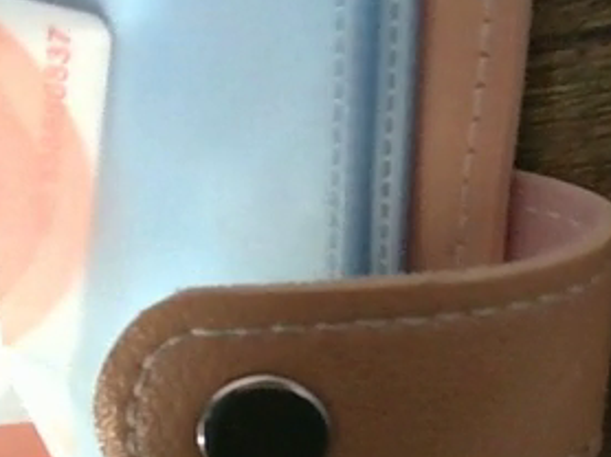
Query: Please tell me the depth of the spot at (462, 106) as seen from the camera.
Result: roughly 7.8 cm
Query: Is the spot at (403, 341) further back in the scene than the spot at (91, 203)?
Result: no
Query: how far the spot at (91, 203) from the spot at (462, 106)
Result: roughly 5.1 cm
Query: What's the distance to the spot at (390, 170) from the camera position?
Result: roughly 8.1 cm
Query: Taking depth into account, what's the distance between the spot at (403, 341) and the spot at (5, 205)?
Result: roughly 6.6 cm
